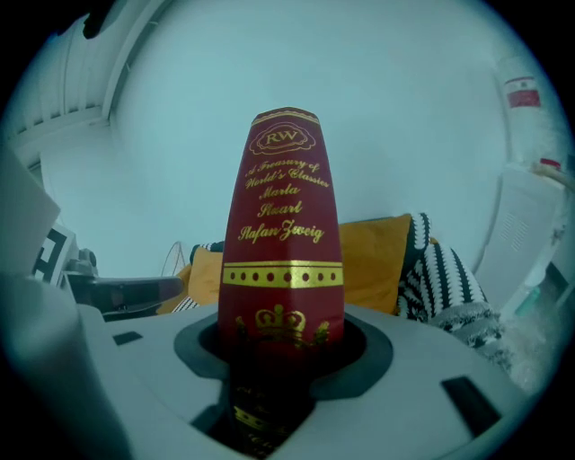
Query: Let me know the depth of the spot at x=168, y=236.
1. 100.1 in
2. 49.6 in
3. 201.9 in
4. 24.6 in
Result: 2
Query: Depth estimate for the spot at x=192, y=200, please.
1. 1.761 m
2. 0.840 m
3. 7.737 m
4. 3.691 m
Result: 2
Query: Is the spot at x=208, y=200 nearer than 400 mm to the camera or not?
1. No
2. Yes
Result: 1
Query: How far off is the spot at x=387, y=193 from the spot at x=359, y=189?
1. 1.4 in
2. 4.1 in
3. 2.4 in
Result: 2
